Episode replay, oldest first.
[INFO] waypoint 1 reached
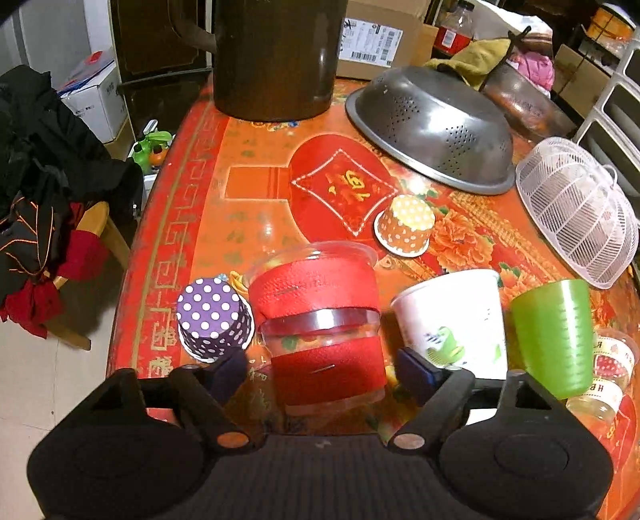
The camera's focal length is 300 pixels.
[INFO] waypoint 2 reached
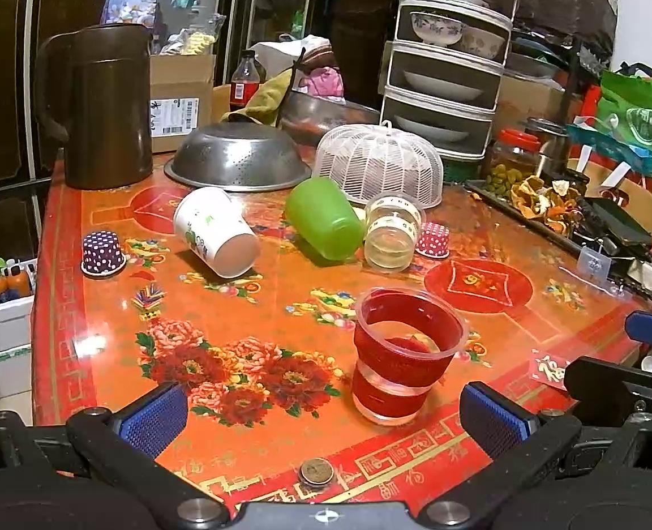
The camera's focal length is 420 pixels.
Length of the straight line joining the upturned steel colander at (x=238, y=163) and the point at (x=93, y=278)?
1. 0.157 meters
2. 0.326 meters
2
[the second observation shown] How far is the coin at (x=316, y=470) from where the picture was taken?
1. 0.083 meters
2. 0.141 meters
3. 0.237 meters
3
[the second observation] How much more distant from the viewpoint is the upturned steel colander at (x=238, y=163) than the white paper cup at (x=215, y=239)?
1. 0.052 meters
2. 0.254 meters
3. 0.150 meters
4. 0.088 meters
2
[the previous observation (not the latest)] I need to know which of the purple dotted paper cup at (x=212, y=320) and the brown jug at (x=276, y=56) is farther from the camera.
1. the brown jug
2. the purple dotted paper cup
1
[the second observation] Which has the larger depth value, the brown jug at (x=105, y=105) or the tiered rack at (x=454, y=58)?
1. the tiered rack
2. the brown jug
1
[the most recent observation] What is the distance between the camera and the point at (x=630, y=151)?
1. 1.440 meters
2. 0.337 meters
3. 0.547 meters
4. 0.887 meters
4
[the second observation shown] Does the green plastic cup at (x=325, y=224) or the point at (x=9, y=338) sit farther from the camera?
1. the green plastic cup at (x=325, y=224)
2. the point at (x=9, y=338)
2
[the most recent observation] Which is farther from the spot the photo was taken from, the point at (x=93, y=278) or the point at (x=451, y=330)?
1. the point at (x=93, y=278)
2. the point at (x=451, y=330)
1
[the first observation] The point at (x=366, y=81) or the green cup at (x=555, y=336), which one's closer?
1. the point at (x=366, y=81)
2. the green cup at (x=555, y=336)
2
